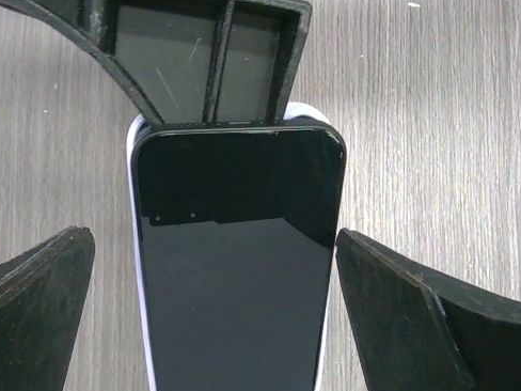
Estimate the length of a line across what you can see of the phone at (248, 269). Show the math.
Real size ≈ 7.2 cm
Endpoints: (137, 278), (331, 263)
Apparent size = √((331 − 137)² + (278 − 263)²) = 195 px
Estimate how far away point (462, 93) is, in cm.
29.9
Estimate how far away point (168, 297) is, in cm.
15.4
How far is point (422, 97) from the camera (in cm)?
30.2
